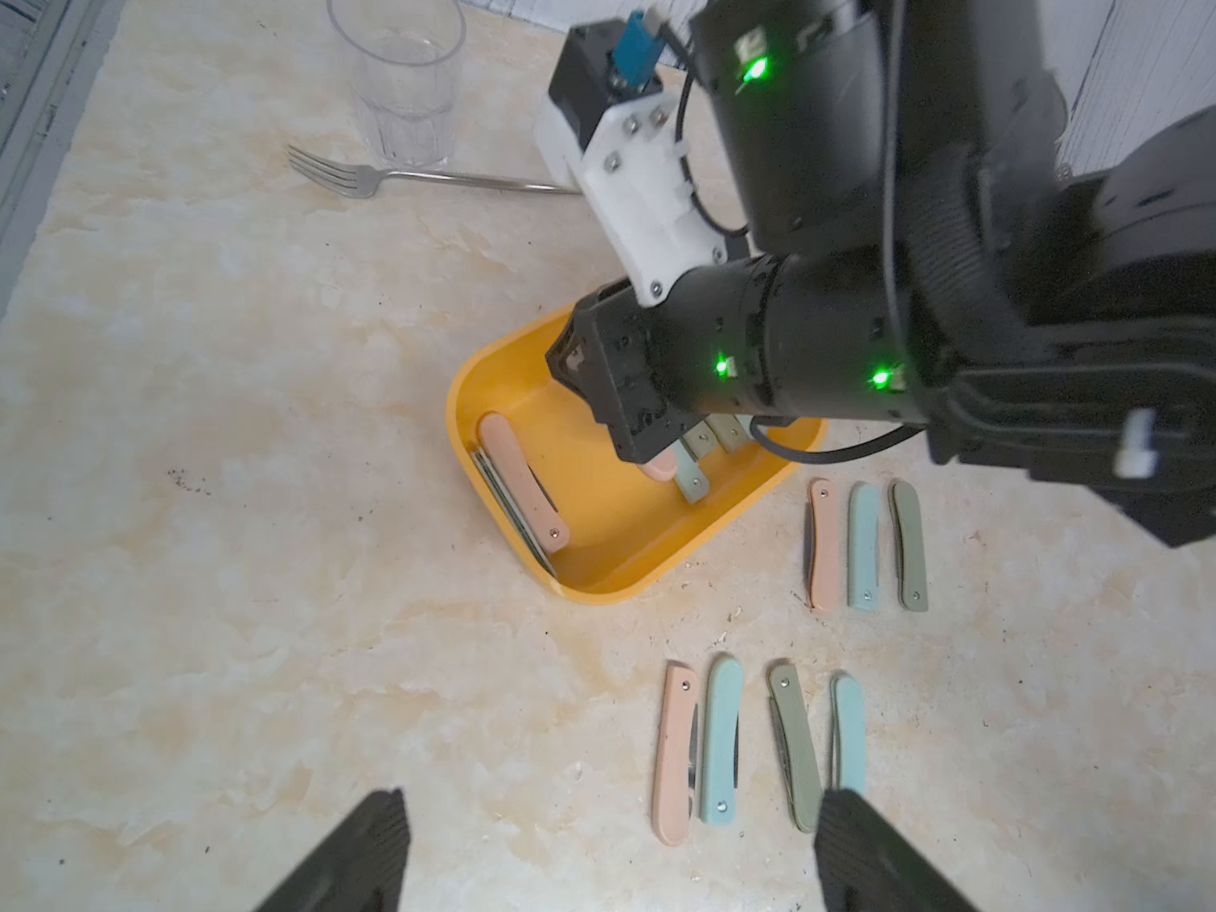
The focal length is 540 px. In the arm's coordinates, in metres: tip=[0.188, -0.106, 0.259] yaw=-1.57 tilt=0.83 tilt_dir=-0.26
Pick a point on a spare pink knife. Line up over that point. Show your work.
Spare pink knife: at (526, 490)
Spot straight below the gripper: (478, 717)
Error right in the image ≈ 0.021 m
Error up in the image ≈ 0.128 m
Image right, in the arm's axes = (cos(yaw), sin(yaw)) = (cos(-1.57), sin(-1.57)) = (0.001, -1.000)
Image up, in the arm's axes = (-sin(yaw), cos(yaw)) = (1.000, 0.001)
Move = error right × image right + error up × image up = 0.021 × (0.001, -1.000) + 0.128 × (1.000, 0.001) = (0.128, -0.021) m
Target = tip + move = (0.188, -0.106) + (0.128, -0.021) = (0.316, -0.127) m
Length of the move = √(0.128² + (-0.021)²) = 0.130 m
Already lined up (within 0.02 m)? 0.130 ≥ 0.02, so no
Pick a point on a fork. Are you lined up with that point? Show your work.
Fork: at (392, 176)
Spot straight below the gripper: (478, 717)
Error right in the image ≈ -0.088 m
Error up in the image ≈ 0.357 m
Image right, in the arm's axes = (cos(yaw), sin(yaw)) = (cos(-1.57), sin(-1.57)) = (0.001, -1.000)
Image up, in the arm's axes = (-sin(yaw), cos(yaw)) = (1.000, 0.001)
Move = error right × image right + error up × image up = -0.088 × (0.001, -1.000) + 0.357 × (1.000, 0.001) = (0.357, 0.088) m
Target = tip + move = (0.188, -0.106) + (0.357, 0.088) = (0.545, -0.018) m
Length of the move = √(0.357² + 0.088²) = 0.368 m
Lined up (within 0.02 m)? 0.368 ≥ 0.02, so no
